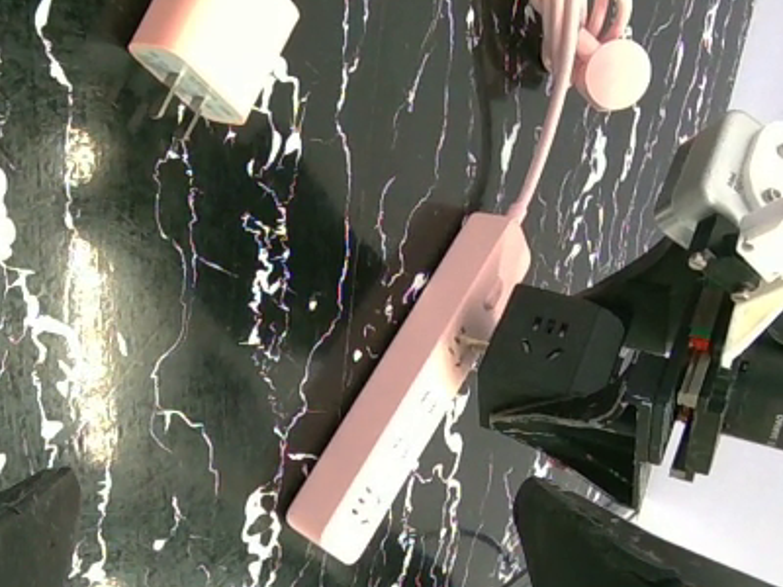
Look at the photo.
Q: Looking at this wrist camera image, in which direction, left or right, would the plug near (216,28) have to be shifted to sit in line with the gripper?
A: right
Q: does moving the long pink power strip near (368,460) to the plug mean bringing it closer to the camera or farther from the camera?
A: closer
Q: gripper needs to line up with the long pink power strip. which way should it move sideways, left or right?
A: right
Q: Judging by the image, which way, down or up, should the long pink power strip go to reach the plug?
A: up
